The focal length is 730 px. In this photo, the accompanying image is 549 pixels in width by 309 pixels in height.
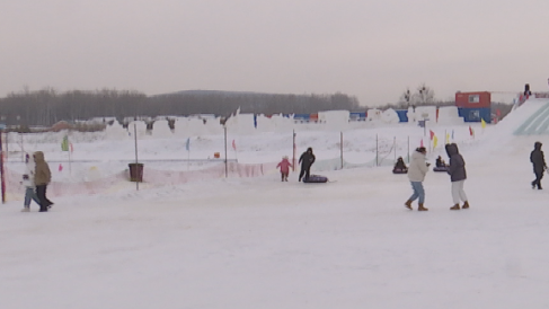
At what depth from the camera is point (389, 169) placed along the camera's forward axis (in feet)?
102

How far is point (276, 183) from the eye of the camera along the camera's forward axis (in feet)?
82.1

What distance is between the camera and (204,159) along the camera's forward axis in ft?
154

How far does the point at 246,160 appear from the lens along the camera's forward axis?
44578mm

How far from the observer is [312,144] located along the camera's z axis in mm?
55221

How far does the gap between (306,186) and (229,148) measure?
3304 cm

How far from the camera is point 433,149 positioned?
45.1 metres

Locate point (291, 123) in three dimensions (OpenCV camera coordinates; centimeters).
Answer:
(167, -304, 7285)

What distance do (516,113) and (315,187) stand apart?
43.7 metres

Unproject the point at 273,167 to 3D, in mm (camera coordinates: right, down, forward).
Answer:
(-36, 589, 33789)

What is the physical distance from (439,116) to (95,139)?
34.3 metres

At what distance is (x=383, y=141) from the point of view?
2059 inches

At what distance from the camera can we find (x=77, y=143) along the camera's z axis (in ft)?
229

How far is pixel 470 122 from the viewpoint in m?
71.0

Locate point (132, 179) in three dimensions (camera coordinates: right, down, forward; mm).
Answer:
(-4237, 781, 23346)
